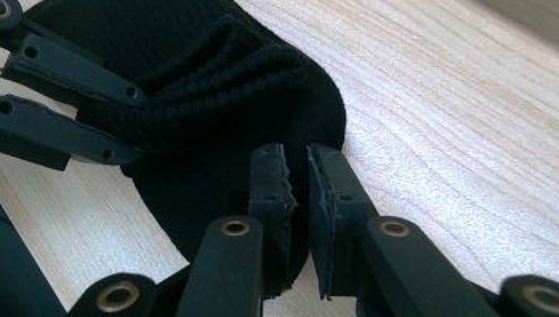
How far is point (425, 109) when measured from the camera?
126mm

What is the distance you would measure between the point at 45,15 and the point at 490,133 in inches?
7.30

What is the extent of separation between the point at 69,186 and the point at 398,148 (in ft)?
0.465

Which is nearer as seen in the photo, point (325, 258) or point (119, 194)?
point (325, 258)

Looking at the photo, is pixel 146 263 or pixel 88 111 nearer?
pixel 88 111

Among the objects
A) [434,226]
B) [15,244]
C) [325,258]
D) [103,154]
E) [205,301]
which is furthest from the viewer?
[15,244]

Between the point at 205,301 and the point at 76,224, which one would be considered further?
the point at 76,224

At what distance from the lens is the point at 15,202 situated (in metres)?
0.160

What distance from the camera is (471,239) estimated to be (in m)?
0.115

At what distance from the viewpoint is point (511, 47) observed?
0.406ft

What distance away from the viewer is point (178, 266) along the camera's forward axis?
13.5 centimetres

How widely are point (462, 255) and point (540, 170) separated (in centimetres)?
3.7

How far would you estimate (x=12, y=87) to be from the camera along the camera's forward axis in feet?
0.577

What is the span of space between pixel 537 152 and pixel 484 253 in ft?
0.122

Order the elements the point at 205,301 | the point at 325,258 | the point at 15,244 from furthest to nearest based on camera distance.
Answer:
the point at 15,244
the point at 325,258
the point at 205,301

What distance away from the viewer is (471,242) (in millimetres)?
115

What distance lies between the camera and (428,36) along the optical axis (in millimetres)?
131

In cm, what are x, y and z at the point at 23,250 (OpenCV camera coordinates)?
(-16.7, 6.0, 22.0)

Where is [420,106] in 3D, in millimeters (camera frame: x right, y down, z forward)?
(51, -19, 127)

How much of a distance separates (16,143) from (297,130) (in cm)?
7.8

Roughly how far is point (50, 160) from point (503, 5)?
0.161m

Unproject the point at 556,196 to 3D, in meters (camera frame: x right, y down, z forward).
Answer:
(0.087, 0.012, 0.112)

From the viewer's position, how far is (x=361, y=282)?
6.9 cm
